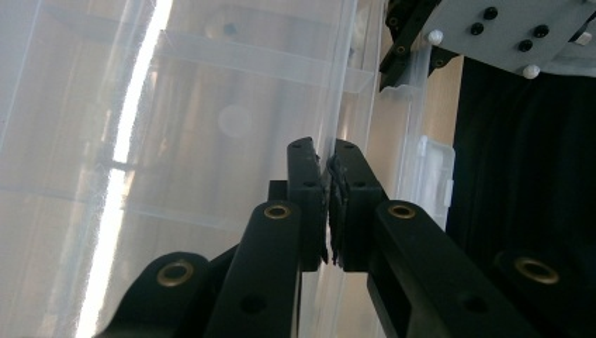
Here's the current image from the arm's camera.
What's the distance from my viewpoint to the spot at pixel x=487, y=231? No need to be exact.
~0.30 m.
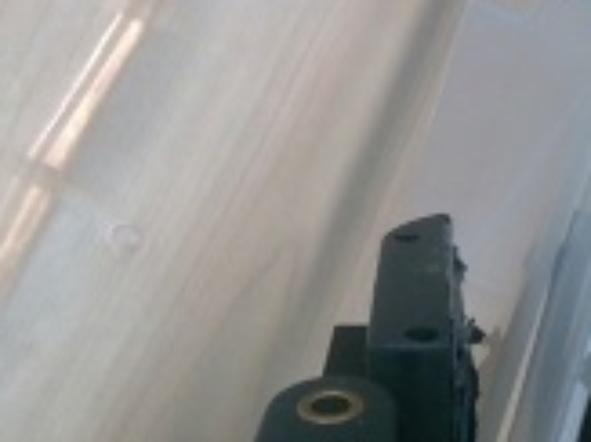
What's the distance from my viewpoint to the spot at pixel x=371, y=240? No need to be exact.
~0.18 m.
